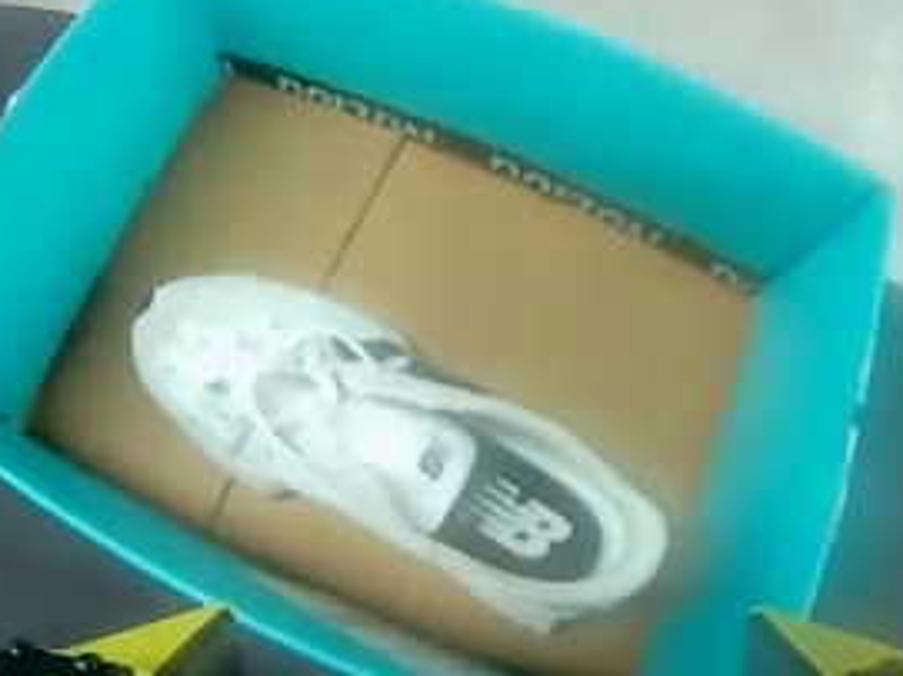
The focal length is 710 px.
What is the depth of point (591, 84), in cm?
32.8
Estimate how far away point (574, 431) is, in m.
0.405
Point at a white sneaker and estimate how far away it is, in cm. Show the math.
Pixel: (291, 387)
Opposite edges: (357, 521), (432, 373)
Span in pixels = sqrt((432 - 357)^2 + (521 - 373)^2) = 166 px
Physical span: about 7.4 cm
Depth = focal length * physical span / span in pixels = 710 * 7.4 / 166 = 31.7 cm
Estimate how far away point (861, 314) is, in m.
0.290
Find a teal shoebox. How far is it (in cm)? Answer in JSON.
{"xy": [644, 141], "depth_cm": 35.1}
